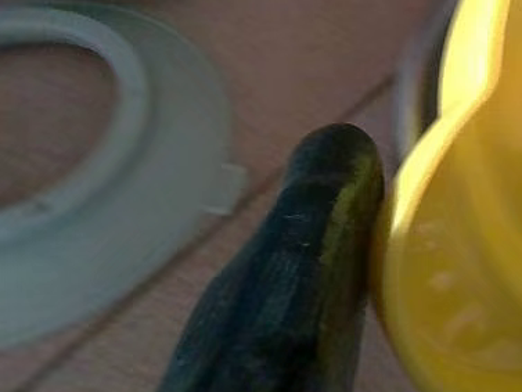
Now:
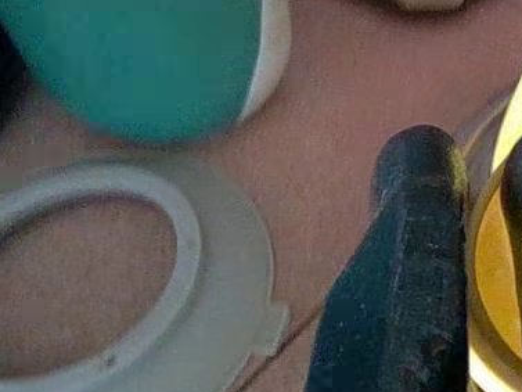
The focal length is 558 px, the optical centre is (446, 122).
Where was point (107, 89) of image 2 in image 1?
out of view
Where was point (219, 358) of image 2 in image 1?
[166, 213]
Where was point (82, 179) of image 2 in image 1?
[14, 23]
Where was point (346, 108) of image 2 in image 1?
out of view
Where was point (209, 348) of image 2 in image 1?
[155, 203]
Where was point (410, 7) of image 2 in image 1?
out of view
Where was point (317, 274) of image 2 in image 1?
[276, 139]
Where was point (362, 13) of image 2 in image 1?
out of view
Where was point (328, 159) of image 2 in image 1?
[293, 24]
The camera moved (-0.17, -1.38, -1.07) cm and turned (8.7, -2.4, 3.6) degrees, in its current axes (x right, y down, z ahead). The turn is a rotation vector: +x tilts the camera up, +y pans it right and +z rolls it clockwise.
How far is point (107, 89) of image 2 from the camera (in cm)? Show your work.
In image 1: out of view, so can't triangulate
Estimated depth ≈ 15.8 cm
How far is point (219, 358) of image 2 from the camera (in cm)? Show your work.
In image 1: (166, 213)
Lens distortion: small
Without the rotation = (166, 213) rotated by (-8.7, 2.4, -3.6) degrees = (193, 317)
Parallax in y = 317 - 358 = -41 px
Pixels from centre = 317 - 122 = 195 px
Depth = (focal length * move down - pixels from centre * move ahead) / parallax = (558 * (-1.38) - 195 * (-1.07)) / (-41) = (-770.04 - (-208.65)) / (-41) = -561.39 / (-41) = 13.7 cm
